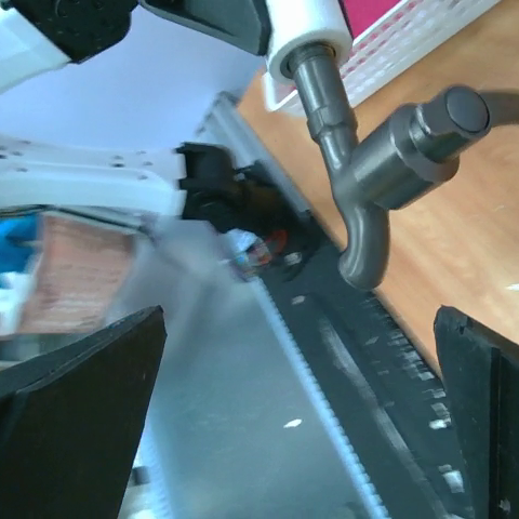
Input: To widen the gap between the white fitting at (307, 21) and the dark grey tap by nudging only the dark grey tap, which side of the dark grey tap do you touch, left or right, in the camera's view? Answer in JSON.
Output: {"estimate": "left"}
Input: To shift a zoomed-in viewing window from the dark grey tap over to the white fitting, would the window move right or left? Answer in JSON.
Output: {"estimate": "left"}
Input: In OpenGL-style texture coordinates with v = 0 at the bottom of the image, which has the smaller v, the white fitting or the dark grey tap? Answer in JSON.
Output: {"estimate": "the dark grey tap"}
